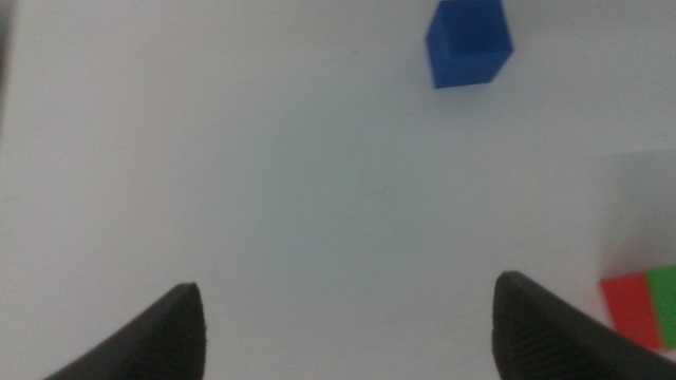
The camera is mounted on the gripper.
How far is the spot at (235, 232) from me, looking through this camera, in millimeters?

About 378 mm.

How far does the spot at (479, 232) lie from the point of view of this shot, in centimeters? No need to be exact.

About 39 cm.

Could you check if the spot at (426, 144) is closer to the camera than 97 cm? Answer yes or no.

Yes.

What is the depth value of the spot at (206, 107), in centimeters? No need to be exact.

About 41 cm.

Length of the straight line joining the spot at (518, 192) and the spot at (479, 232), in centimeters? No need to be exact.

About 5 cm.

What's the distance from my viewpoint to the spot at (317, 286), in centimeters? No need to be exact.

About 37 cm.

